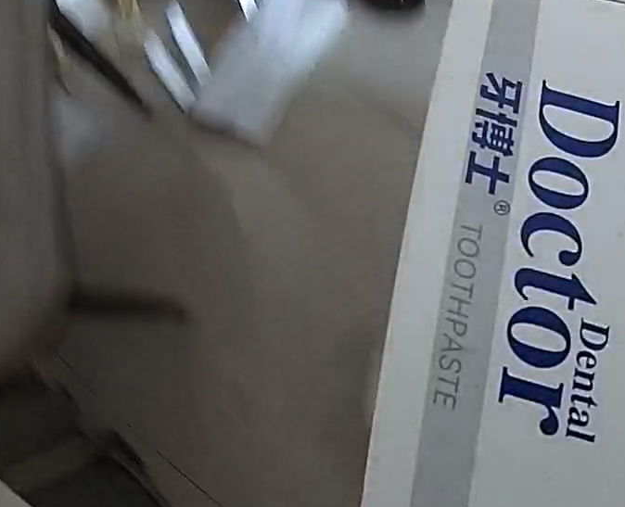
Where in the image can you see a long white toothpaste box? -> <523, 350>
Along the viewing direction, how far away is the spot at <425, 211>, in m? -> 0.09
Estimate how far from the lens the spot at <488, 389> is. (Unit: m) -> 0.08
